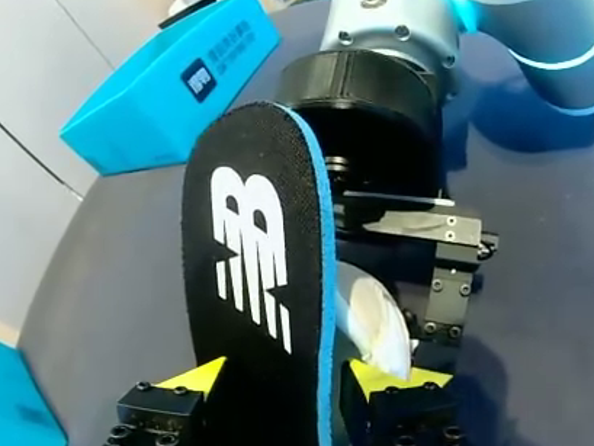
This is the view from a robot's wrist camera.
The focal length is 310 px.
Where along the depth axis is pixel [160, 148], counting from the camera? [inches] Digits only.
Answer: 15.6
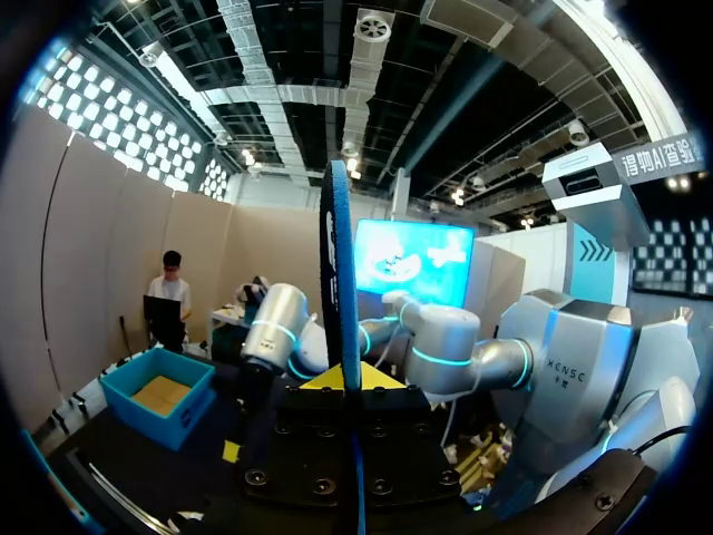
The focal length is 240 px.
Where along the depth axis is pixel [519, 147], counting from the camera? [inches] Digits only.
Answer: 148.4
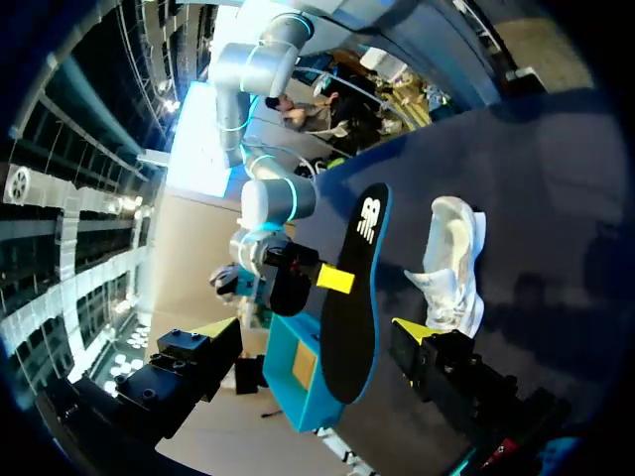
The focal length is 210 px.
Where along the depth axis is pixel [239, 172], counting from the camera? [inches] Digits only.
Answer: 81.5
